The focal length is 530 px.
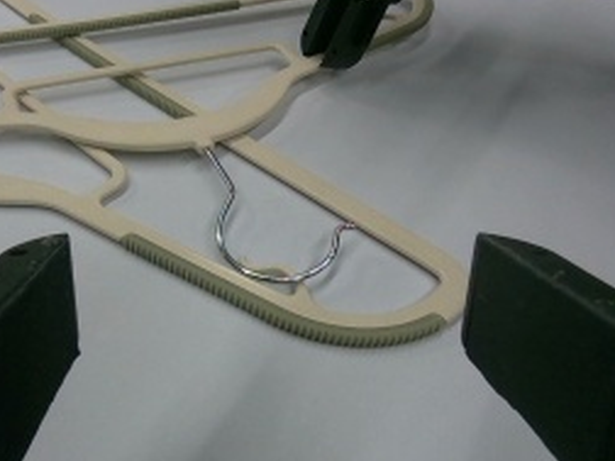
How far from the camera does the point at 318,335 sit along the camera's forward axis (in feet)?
0.610

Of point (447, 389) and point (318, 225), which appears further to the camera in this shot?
point (318, 225)

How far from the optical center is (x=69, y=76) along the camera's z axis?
26.0 cm

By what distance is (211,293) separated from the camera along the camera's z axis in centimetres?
19.0

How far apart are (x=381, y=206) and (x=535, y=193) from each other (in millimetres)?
81

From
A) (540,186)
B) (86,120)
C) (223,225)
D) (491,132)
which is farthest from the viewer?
(491,132)

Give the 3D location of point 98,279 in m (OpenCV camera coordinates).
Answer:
(-0.076, 0.018, 0.183)

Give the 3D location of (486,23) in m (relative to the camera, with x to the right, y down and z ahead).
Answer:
(0.127, -0.149, 0.401)

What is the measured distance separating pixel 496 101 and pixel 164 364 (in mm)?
253

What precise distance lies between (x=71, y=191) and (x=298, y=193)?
0.321 feet

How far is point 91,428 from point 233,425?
0.042 meters

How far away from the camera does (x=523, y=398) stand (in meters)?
0.091

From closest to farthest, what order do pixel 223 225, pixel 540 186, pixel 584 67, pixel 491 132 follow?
pixel 223 225
pixel 540 186
pixel 491 132
pixel 584 67

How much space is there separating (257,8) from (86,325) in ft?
0.872

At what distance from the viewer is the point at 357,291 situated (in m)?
0.206

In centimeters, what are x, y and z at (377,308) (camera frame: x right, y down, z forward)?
(2.5, 2.9, 20.2)

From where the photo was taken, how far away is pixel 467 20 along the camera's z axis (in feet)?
1.305

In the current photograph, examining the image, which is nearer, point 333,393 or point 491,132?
point 333,393

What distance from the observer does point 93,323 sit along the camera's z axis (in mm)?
171

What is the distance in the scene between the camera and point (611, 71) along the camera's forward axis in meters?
0.378

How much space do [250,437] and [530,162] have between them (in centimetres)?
21.0

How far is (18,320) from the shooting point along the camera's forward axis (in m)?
0.071

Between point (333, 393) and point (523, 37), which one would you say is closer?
point (333, 393)
